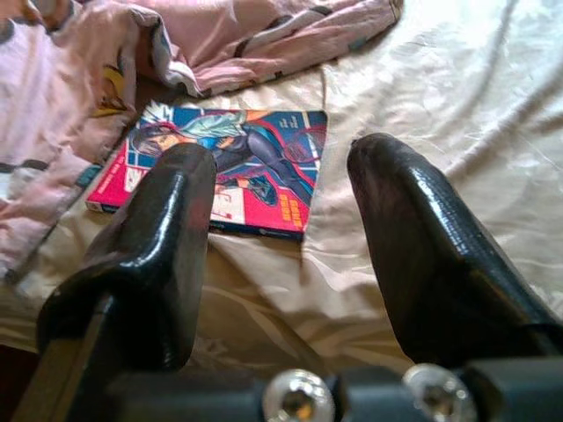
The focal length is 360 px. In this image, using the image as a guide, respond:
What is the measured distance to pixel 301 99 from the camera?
0.40m

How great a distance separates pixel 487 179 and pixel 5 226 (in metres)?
0.43

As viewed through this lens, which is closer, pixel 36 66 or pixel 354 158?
pixel 354 158

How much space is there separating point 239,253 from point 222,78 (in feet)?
0.79

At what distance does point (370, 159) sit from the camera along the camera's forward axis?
8.4 cm

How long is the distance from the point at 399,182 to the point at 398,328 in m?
0.03

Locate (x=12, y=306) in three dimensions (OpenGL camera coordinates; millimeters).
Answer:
(-246, -89, -322)

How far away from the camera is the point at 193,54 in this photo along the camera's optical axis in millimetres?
438

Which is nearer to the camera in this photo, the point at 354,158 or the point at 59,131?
the point at 354,158

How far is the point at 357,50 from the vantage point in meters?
0.46

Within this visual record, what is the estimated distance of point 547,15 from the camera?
18.42 inches

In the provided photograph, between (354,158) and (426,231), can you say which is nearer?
(426,231)

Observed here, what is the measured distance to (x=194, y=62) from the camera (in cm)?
43.7

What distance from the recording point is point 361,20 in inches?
17.72

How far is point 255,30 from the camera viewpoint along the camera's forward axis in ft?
1.43

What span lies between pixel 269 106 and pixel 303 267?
21.4 cm

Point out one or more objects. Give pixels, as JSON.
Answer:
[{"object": "comic book", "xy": [220, 168]}]

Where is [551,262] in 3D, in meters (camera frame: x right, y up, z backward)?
(0.199, -0.039, -0.255)
